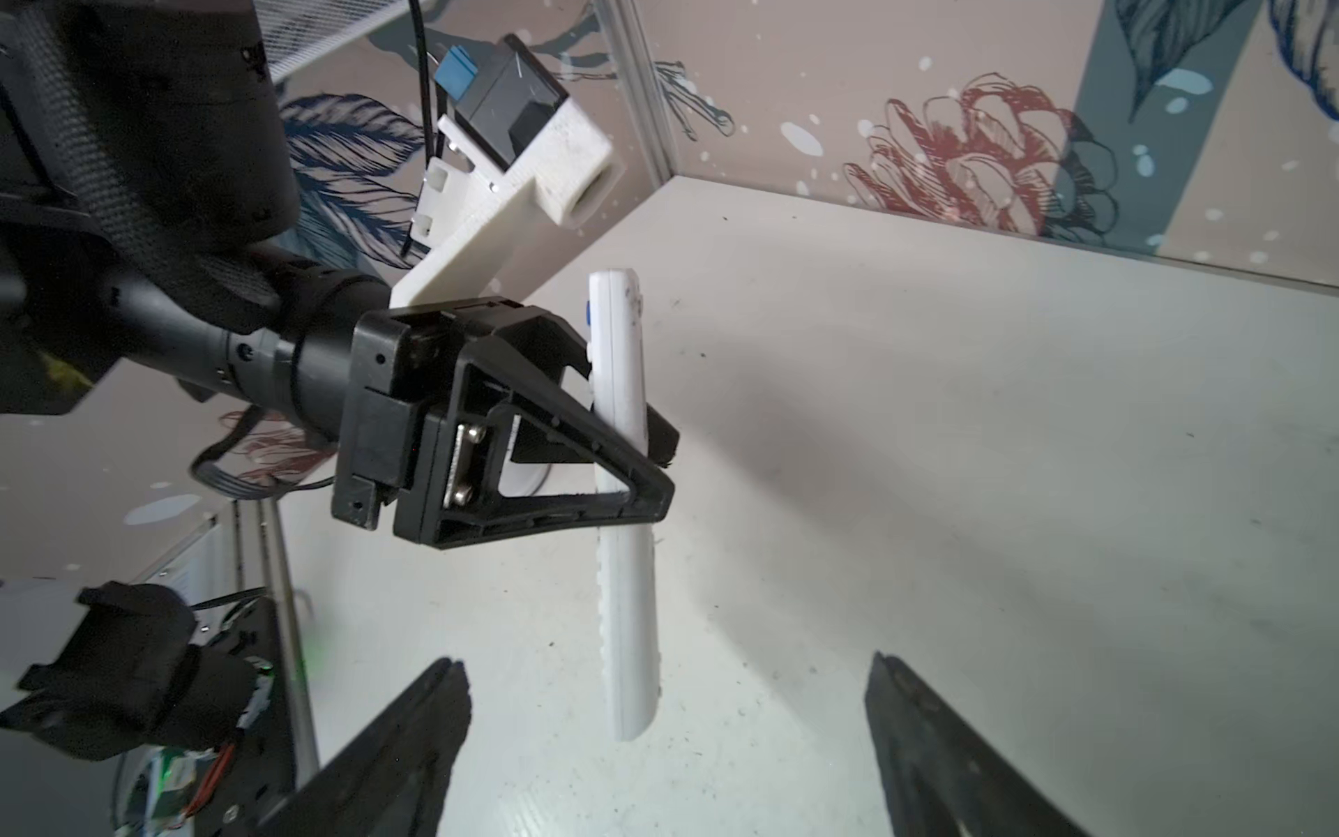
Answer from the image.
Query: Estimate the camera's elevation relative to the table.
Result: 321 mm
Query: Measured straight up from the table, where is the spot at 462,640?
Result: 0 mm
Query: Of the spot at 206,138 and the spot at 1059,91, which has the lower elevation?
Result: the spot at 1059,91
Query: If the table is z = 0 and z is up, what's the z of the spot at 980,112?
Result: 80 mm
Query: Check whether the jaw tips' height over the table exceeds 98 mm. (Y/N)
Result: Y
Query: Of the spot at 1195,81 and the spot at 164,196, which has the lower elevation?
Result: the spot at 1195,81
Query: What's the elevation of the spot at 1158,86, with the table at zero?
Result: 99 mm
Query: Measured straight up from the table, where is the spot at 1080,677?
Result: 0 mm
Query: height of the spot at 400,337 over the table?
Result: 263 mm
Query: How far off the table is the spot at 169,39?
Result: 332 mm
